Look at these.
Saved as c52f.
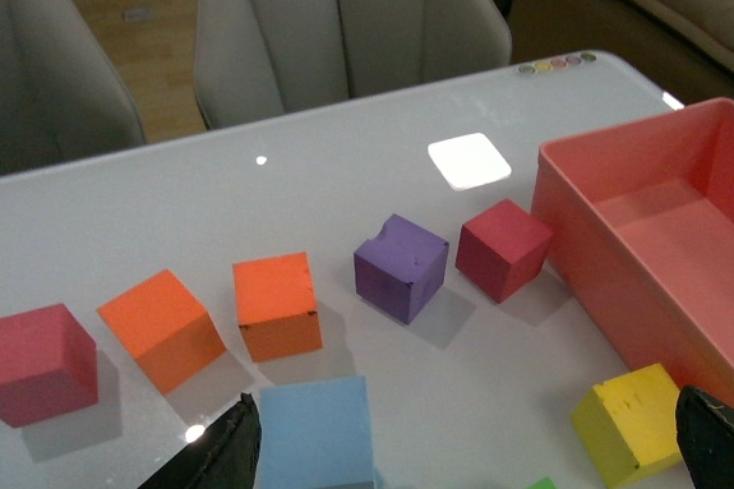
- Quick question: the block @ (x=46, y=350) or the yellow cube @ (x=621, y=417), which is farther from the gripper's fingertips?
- The block.
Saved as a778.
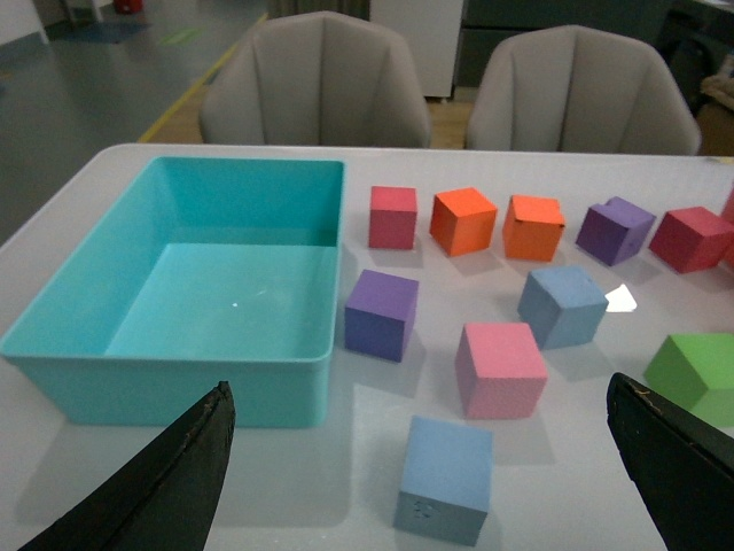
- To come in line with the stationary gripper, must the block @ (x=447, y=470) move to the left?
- Yes.
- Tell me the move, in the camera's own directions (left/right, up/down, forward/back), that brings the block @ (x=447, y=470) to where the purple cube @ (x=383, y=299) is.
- Left: 0.039 metres, then up: 0.111 metres, then forward: 0.127 metres.
